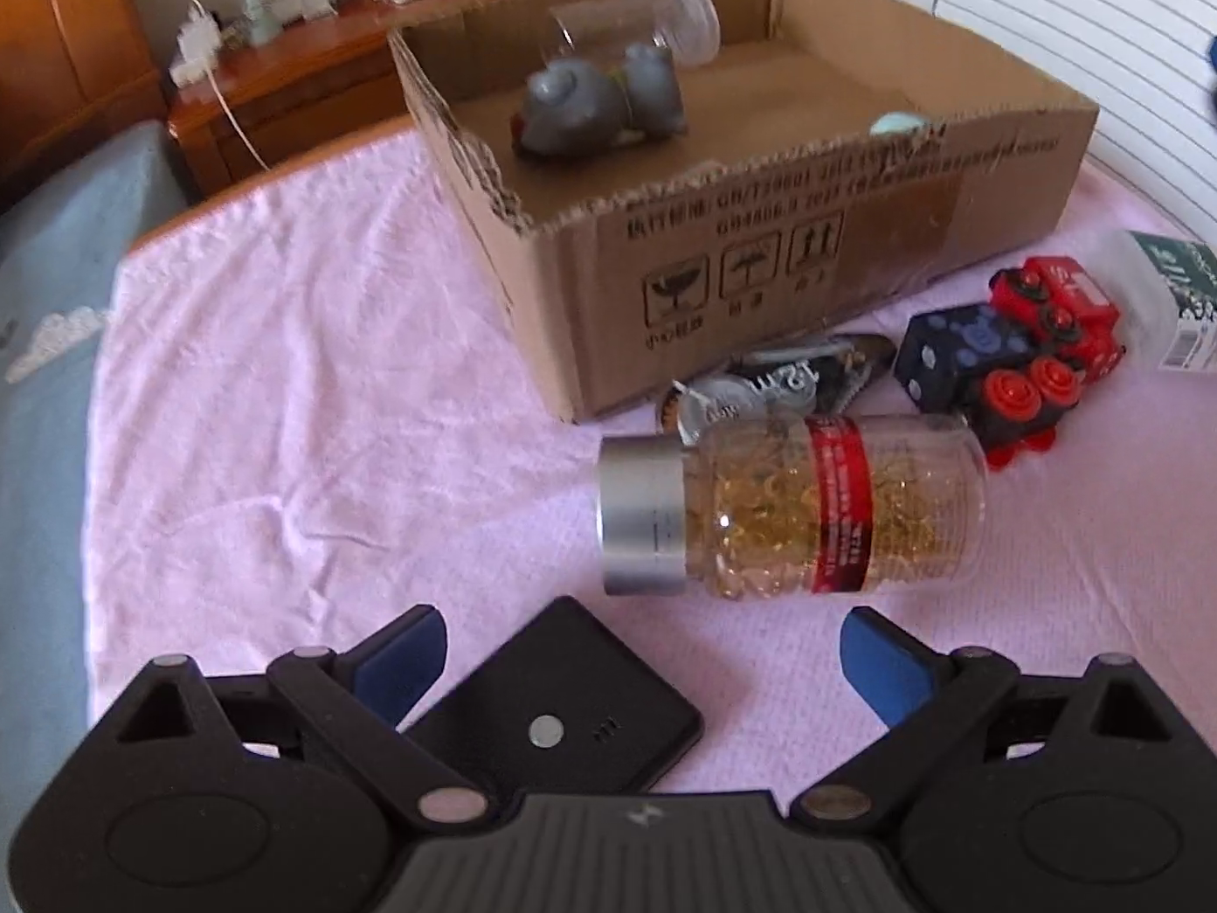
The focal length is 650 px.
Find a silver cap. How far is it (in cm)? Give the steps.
Position in the image: (642, 516)
Edge pixels: (640, 436), (644, 593)
Apparent size = √((644 − 640)² + (593 − 436)²) = 157 px
Real size ≈ 3.6 cm
Depth = focal length × real size ÷ apparent size = 650 × 3.6 ÷ 157 = 14.9 cm
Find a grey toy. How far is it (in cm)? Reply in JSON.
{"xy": [600, 102], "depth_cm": 22.9}
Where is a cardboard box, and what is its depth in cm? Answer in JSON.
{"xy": [827, 249], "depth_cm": 18.9}
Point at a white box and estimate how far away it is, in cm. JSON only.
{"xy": [1194, 301], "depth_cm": 18.1}
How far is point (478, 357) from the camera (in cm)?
22.1
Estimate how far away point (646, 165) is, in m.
0.257
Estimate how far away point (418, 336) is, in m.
0.229
